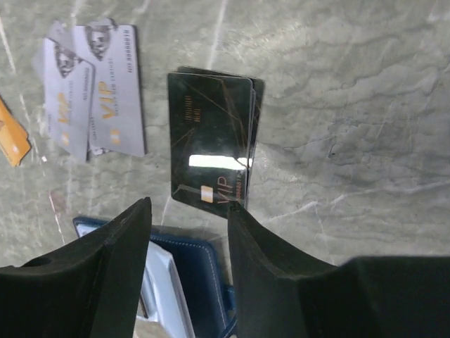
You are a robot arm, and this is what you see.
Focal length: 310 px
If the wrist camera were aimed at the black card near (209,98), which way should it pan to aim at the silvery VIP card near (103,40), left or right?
left
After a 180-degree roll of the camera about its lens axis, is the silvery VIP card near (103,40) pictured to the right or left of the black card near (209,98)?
right
